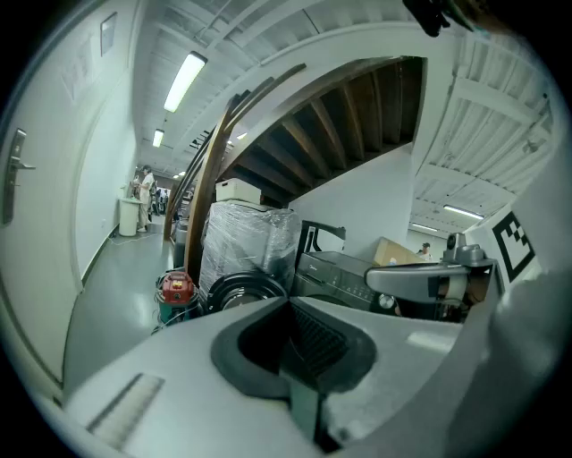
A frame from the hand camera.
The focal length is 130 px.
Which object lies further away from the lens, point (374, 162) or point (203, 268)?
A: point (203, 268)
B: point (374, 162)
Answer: B
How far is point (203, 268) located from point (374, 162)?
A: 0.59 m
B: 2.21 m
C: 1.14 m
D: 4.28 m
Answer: B
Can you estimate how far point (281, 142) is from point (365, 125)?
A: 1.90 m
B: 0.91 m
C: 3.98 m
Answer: B
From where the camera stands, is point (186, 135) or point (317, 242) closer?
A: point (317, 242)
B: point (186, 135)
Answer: A
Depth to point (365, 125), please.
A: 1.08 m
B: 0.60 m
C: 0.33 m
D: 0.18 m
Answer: A
